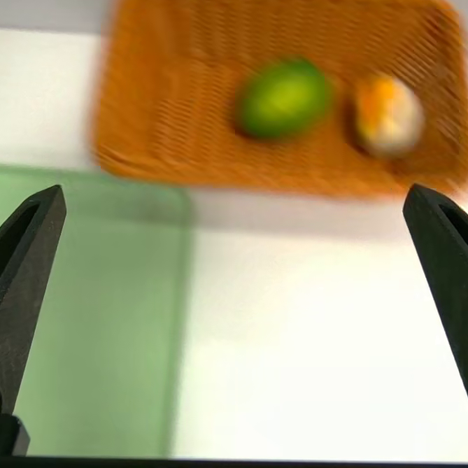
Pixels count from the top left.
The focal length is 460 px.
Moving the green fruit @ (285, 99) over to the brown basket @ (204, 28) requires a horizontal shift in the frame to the left.
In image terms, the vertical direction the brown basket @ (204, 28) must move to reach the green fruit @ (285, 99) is down.
